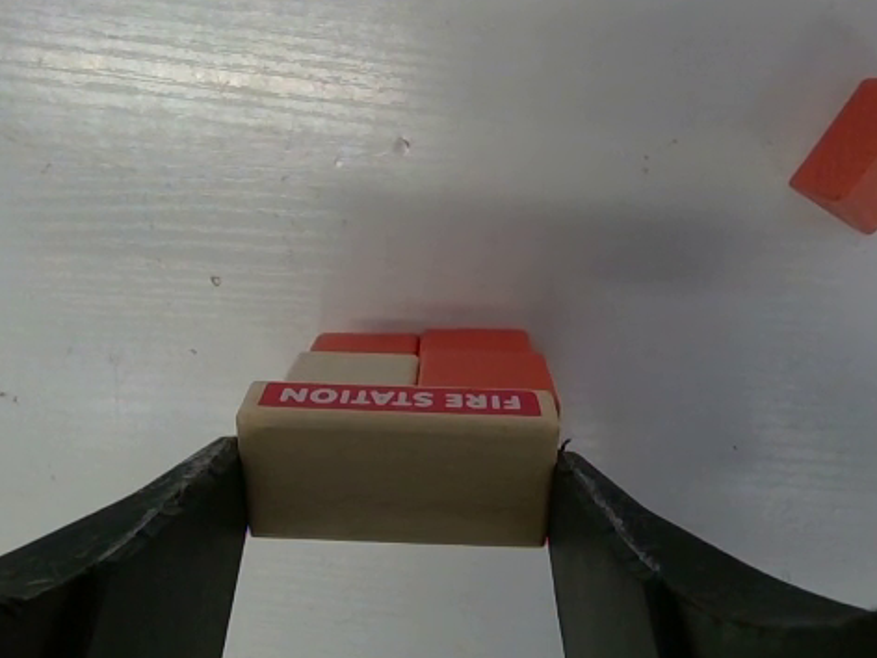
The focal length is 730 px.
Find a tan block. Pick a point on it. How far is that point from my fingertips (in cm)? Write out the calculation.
Where the fingertips would meet: at (397, 462), depth ≈ 14.9 cm
Tan block: at (417, 465), depth ≈ 13.7 cm
Ahead = object depth − fingertip depth = 13.7 − 14.9 = -1.2 cm
Right of the fingertips ≈ 0.4 cm
Down from the fingertips ≈ -0.1 cm
Distance = √(ahead² + right² + down²) = √((-1.2)² + 0.4² + (-0.1)²) = 1.3 cm
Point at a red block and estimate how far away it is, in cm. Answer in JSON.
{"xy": [876, 151], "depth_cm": 15.9}
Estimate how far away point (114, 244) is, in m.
0.200
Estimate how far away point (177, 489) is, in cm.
11.3
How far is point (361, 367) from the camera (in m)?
0.163
